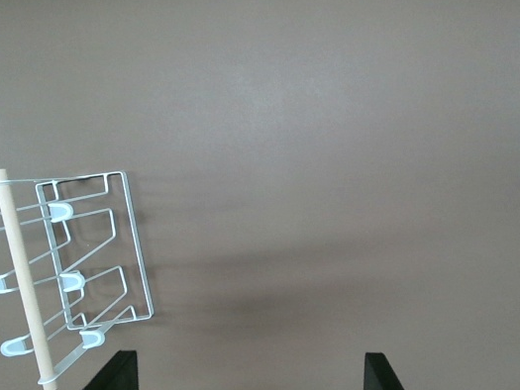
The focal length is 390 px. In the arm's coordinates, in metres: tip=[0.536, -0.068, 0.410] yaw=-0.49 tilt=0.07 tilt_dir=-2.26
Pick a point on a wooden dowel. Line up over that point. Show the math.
Wooden dowel: pixel (4, 194)
Going straight down, the gripper lands at: (274, 212)
Offset right in the picture: about -0.275 m
Offset up in the picture: about 0.050 m
Picture right, in the arm's axes = (cos(yaw), sin(yaw)) = (cos(-0.49), sin(-0.49)) = (0.882, -0.471)
Picture up, in the arm's axes = (-sin(yaw), cos(yaw)) = (0.471, 0.882)
Move = offset right * picture right + offset up * picture up = -0.275 * (0.882, -0.471) + 0.050 * (0.471, 0.882) = (-0.219, 0.174) m
New position = tip + move = (0.536, -0.068) + (-0.219, 0.174) = (0.317, 0.106) m
Distance to move = sqrt((-0.219)^2 + 0.174^2) = 0.280 m
Already lined up (within 0.02 m)? 0.280 >= 0.02, so no
